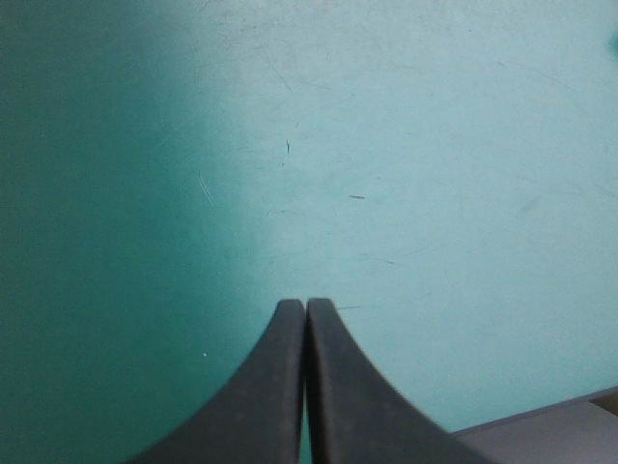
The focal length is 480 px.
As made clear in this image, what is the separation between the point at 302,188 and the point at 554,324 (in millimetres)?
152

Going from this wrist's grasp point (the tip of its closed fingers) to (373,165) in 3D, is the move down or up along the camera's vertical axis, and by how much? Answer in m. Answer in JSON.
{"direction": "up", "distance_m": 0.057}

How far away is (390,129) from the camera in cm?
29.0

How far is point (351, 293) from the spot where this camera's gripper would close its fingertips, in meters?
0.14

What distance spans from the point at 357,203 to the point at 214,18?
0.506 feet

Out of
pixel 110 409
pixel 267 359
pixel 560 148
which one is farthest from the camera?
pixel 560 148

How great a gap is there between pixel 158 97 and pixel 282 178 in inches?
3.60

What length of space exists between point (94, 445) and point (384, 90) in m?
0.25

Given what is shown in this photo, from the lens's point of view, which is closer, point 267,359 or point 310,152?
point 267,359

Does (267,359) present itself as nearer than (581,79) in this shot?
Yes

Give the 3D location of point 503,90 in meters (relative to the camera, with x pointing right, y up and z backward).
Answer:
(0.125, 0.074, -0.303)

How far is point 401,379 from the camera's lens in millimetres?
240

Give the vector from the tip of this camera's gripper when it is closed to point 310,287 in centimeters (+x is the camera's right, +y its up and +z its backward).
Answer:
(0.1, -1.1, -13.4)

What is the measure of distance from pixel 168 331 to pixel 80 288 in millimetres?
51

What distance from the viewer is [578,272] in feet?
0.86

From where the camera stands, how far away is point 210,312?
0.25m

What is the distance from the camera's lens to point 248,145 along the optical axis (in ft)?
0.92

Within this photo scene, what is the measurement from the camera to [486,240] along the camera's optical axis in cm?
26.7

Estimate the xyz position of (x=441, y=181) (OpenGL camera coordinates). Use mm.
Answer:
(80, 16, -279)

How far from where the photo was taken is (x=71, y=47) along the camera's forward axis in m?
0.30

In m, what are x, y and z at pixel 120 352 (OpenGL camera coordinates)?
(-0.092, -0.071, -0.239)

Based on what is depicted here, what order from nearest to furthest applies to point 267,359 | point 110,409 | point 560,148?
point 267,359
point 110,409
point 560,148

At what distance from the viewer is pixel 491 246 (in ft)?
0.87

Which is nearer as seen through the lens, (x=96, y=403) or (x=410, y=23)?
(x=96, y=403)

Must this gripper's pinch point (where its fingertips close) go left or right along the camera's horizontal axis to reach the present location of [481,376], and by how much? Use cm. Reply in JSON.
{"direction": "right", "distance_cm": 8.7}

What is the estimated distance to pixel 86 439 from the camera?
0.23 meters

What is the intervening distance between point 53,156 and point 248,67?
12.5 centimetres
